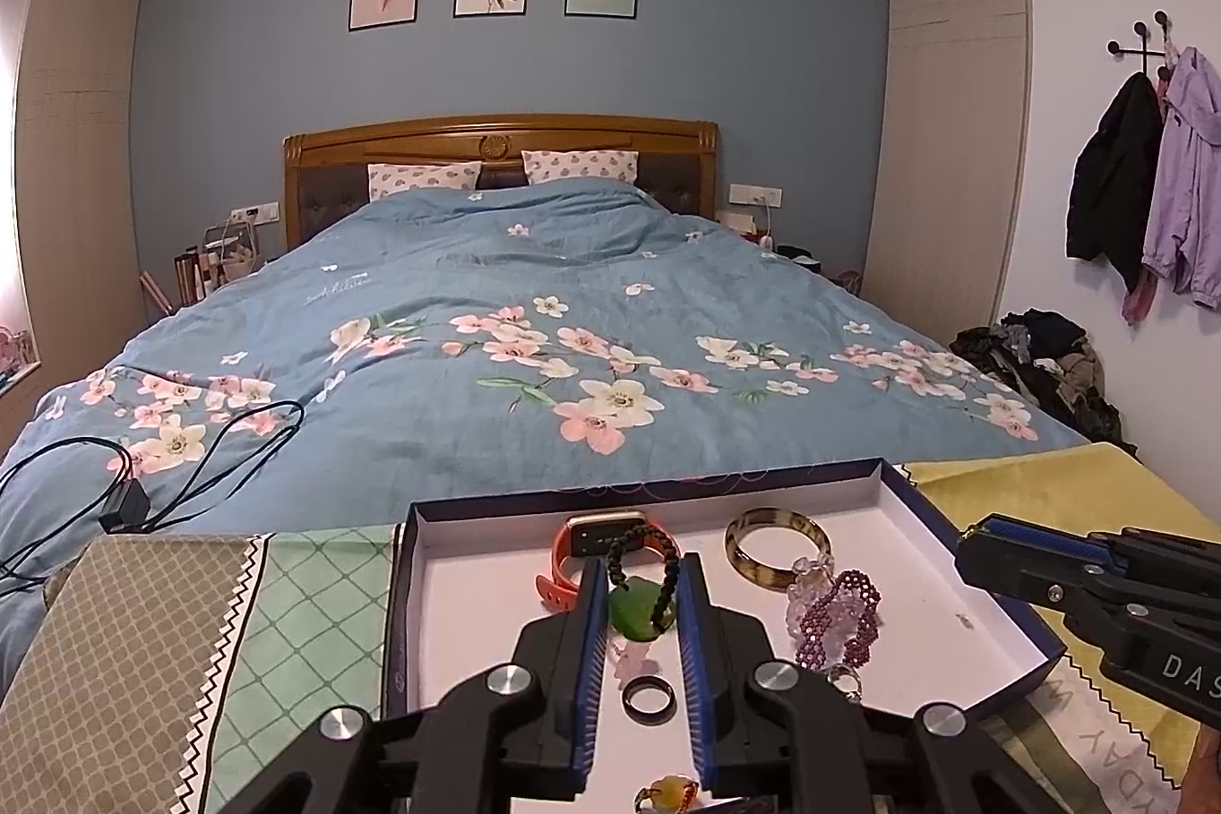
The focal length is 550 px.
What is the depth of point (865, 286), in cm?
253.3
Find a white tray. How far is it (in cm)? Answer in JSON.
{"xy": [470, 560], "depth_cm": 28.1}
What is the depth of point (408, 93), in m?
1.763
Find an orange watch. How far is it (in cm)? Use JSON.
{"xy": [585, 535], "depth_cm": 28.3}
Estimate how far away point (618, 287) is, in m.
1.159
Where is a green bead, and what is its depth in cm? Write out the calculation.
Position in the image: (630, 604)
Edges: (633, 576), (636, 641)
Size in pixels = sqrt((636 - 633)**2 + (641 - 576)**2) = 65 px
Actual size ~ 1.6 cm
Distance = focal length * actual size / size in pixels = 550 * 1.6 / 65 = 13.5 cm
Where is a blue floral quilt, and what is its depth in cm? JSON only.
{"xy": [535, 390], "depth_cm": 56.8}
